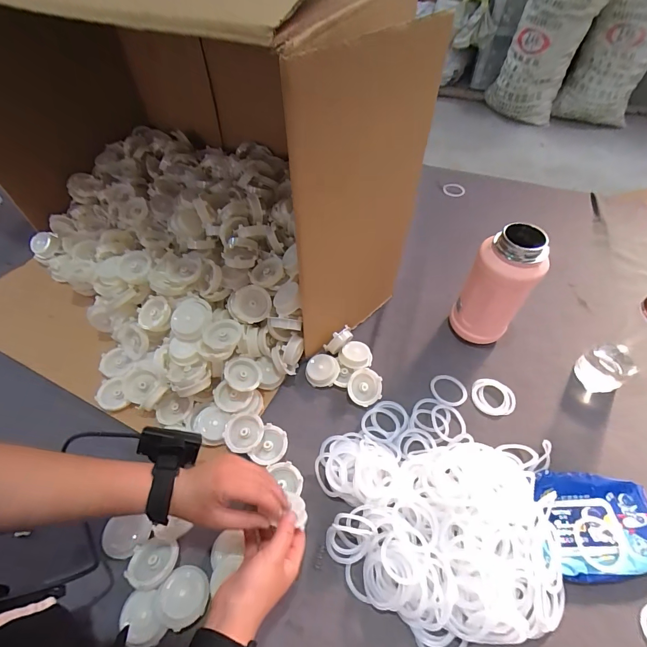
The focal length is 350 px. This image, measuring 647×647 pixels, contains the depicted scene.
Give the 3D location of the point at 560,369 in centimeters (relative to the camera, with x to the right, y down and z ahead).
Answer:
(41.9, 8.2, 62.7)

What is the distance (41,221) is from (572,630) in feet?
3.737

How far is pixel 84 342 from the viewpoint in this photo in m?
0.652

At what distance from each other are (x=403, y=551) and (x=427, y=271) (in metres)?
0.660

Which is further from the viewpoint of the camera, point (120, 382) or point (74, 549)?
point (120, 382)

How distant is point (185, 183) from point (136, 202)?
106 millimetres

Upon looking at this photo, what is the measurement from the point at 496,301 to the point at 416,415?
219 millimetres

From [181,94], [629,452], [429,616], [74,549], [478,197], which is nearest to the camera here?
[429,616]

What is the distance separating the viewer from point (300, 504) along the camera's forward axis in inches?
16.95

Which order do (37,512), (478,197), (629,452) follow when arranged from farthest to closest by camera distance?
1. (478,197)
2. (629,452)
3. (37,512)

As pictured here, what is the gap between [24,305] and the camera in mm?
703

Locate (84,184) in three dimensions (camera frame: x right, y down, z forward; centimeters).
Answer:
(-51.7, -30.2, 76.9)

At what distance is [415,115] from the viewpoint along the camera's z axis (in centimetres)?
46.1

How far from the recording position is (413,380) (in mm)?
607

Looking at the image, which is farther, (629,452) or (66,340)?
(66,340)

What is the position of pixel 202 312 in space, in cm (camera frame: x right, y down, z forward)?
(-19.1, -1.7, 55.9)

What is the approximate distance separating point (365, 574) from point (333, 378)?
0.269 metres

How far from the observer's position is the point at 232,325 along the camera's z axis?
561mm

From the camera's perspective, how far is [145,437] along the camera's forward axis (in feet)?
1.369

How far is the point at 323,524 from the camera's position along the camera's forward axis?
477 mm

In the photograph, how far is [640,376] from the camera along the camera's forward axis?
60.6 cm

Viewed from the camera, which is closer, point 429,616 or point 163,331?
point 429,616

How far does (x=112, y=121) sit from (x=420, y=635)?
1.103m
